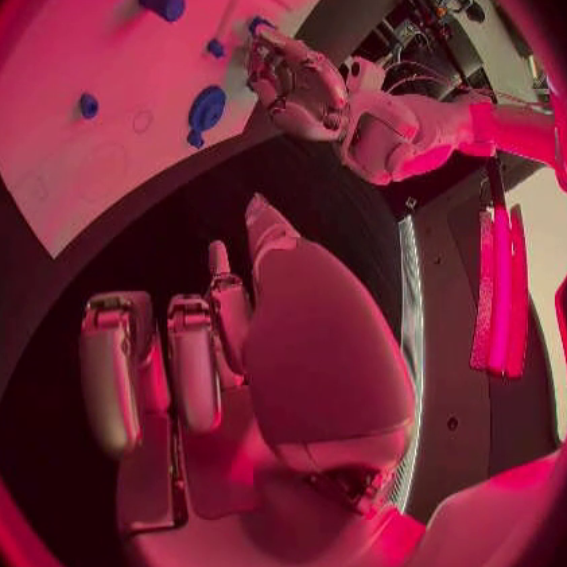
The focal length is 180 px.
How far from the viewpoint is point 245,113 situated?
299 millimetres

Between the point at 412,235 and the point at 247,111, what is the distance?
8.676 ft

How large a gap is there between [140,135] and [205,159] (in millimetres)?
200

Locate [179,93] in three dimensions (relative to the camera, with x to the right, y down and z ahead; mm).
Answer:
(-115, -174, 140)

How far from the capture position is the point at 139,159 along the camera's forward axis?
0.158 metres

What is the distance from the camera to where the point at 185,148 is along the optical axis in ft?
0.751

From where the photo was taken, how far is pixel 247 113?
0.993ft

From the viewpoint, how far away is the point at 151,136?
15.1cm

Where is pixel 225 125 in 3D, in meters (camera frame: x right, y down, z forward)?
(-0.105, -0.236, 0.277)

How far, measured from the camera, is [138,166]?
0.164 m

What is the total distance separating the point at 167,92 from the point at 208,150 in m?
0.184

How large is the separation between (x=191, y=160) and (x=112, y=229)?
17.3 centimetres

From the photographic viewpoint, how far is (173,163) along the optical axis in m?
0.226

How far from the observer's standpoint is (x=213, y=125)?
8.40 inches

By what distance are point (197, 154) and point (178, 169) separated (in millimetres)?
44

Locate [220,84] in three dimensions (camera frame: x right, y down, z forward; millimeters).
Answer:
(-83, -220, 180)

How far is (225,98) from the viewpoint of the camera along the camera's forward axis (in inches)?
7.91
